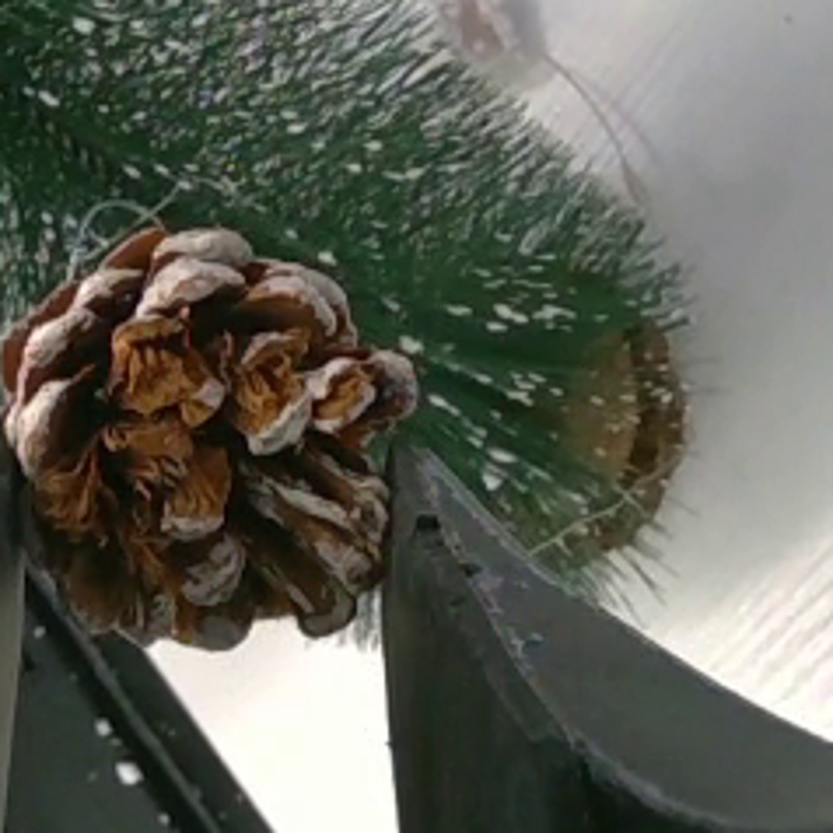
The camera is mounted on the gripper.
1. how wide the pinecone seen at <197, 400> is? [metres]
0.037 m
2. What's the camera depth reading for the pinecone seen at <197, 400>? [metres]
0.132 m
